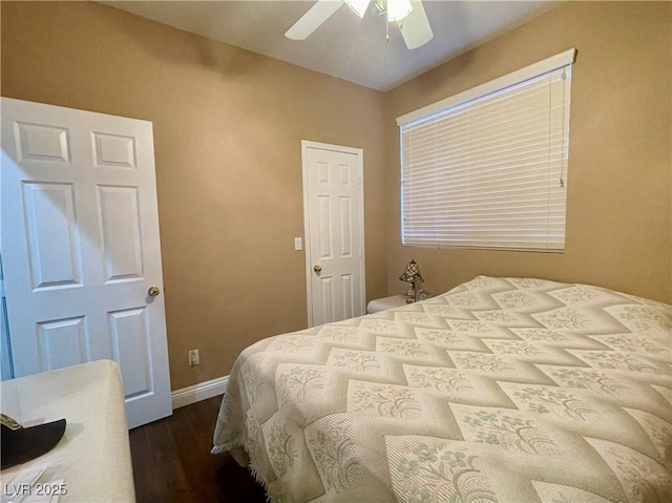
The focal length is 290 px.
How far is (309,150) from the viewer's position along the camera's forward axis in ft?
8.91

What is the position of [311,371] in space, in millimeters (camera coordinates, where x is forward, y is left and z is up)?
(1174, 99, -482)

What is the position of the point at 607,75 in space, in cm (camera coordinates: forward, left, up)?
(176, -164, 107)

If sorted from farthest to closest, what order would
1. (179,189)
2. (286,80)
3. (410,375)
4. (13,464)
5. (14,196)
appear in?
(286,80) > (179,189) > (14,196) > (410,375) > (13,464)

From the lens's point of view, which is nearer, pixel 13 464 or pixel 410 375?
pixel 13 464

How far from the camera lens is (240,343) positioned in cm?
246

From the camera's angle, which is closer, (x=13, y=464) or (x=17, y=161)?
(x=13, y=464)

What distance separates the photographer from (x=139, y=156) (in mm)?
1880

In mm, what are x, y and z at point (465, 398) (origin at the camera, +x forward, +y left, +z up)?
(969, -431, -489)

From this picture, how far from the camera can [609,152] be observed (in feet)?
5.85

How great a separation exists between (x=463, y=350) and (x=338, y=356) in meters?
0.58

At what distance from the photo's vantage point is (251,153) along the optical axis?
2.42m

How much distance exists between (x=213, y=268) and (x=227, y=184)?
0.68m

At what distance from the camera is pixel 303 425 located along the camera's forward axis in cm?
98

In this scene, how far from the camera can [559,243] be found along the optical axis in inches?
79.7

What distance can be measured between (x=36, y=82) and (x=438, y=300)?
2839 mm

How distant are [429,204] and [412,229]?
33cm

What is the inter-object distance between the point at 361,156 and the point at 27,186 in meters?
2.53

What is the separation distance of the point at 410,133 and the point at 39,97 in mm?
2792

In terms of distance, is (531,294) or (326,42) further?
(326,42)

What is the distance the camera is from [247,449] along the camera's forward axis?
1.33 meters

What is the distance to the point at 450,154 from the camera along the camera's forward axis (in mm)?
2617

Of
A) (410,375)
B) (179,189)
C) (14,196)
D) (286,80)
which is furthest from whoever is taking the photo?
(286,80)
